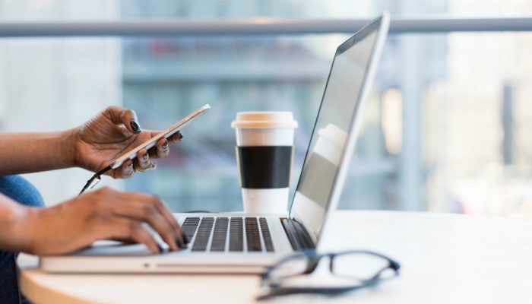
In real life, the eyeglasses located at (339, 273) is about 0.12m long.
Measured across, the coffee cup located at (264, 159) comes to 0.07m.
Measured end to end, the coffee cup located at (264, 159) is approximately 0.13m.
